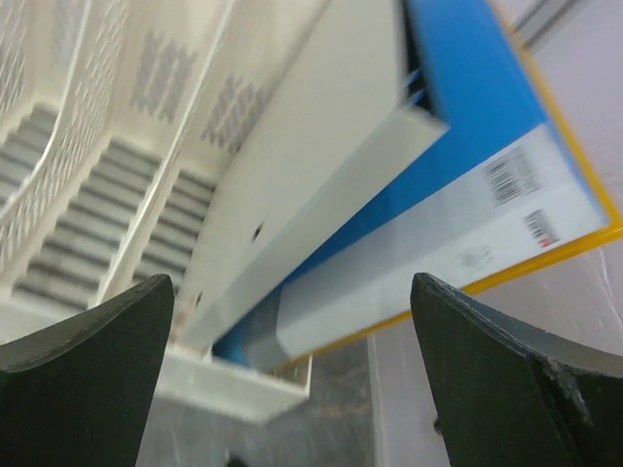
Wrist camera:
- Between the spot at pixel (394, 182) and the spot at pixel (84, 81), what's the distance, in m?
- 0.288 m
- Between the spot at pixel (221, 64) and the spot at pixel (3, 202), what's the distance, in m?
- 0.233 m
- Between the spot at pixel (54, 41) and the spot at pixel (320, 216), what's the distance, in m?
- 0.377 m
